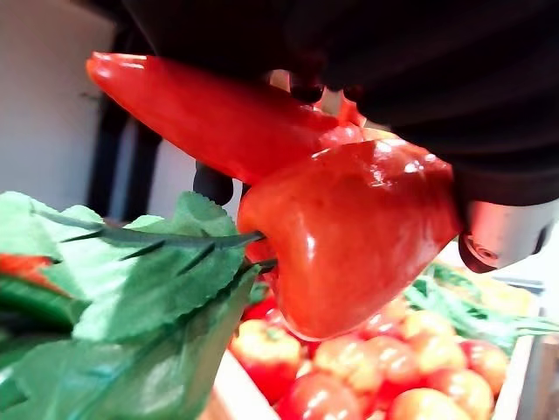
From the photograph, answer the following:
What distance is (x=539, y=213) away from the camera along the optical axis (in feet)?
0.269

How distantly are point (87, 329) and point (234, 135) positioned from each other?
71mm

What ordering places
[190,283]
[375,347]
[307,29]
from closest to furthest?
[307,29] → [190,283] → [375,347]

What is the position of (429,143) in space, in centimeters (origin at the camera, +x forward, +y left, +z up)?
(6.6, -3.5, 1.8)

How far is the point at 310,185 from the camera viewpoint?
80 millimetres

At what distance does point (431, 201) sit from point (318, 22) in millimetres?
67

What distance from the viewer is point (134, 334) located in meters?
0.067

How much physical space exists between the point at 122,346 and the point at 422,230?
0.094 metres

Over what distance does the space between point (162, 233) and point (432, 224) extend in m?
0.094

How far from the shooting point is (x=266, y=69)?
3.42 inches

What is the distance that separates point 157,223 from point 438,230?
0.100 m

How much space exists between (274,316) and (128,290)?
0.217 m

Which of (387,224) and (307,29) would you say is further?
(387,224)

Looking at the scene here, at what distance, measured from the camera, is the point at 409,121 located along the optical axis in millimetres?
60

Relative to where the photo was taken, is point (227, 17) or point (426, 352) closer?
point (227, 17)

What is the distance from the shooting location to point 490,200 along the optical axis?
0.083m

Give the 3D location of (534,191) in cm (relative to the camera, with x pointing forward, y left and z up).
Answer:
(7.4, -6.9, 0.7)

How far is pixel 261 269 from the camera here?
0.086 metres

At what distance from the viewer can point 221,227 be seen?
0.097 meters

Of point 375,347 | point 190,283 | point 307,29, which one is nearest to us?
point 307,29

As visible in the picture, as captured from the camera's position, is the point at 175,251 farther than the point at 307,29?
Yes

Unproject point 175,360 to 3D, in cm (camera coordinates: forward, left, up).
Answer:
(6.7, 2.8, -3.6)

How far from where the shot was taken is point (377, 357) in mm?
237
